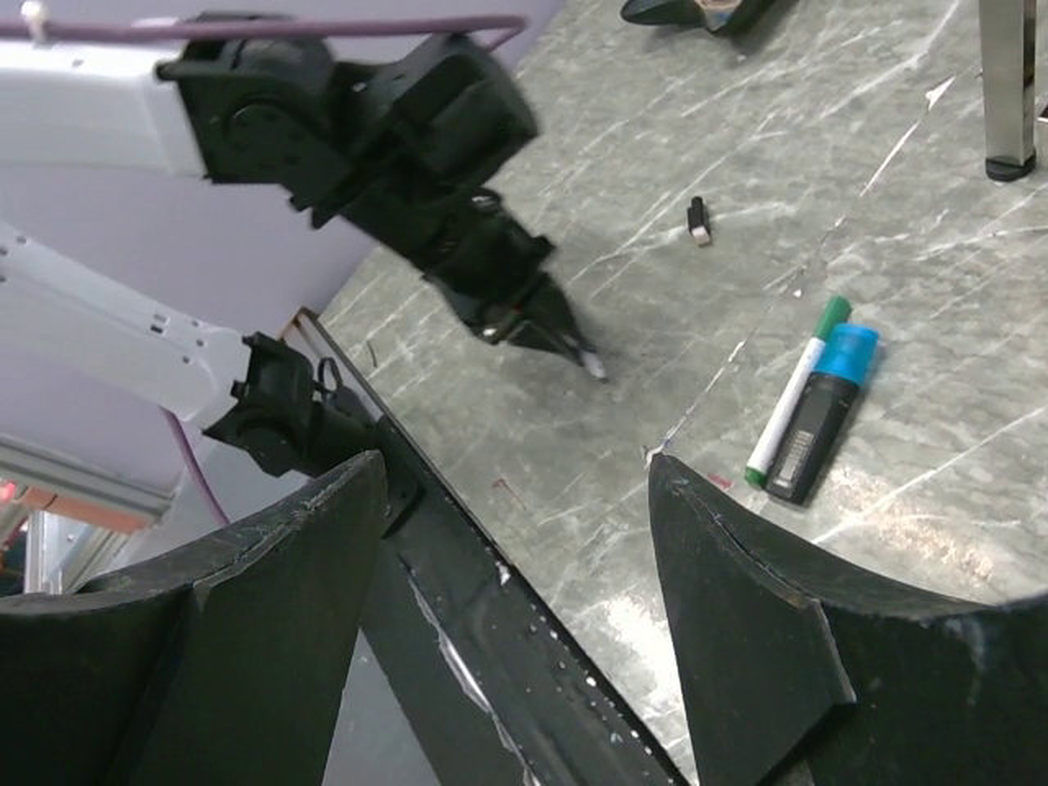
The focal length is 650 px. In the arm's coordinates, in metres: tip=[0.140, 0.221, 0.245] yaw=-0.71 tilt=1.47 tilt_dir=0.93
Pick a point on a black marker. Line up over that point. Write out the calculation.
Black marker: pixel (816, 423)
Spot straight below the gripper: (819, 645)
Offset right in the image ≈ 0.027 m
Offset up in the image ≈ 0.109 m
Image right, in the arm's axes = (cos(yaw), sin(yaw)) = (cos(-0.71), sin(-0.71)) = (0.758, -0.652)
Image up, in the arm's axes = (-sin(yaw), cos(yaw)) = (0.652, 0.758)
Move = offset right × image right + offset up × image up = 0.027 × (0.758, -0.652) + 0.109 × (0.652, 0.758) = (0.092, 0.065) m
Goal = tip + move = (0.140, 0.221) + (0.092, 0.065) = (0.232, 0.286) m
Distance to move = √(0.092² + 0.065²) = 0.113 m
Lined up before moving (within 0.02 m)? 0.113 ≥ 0.02, so no
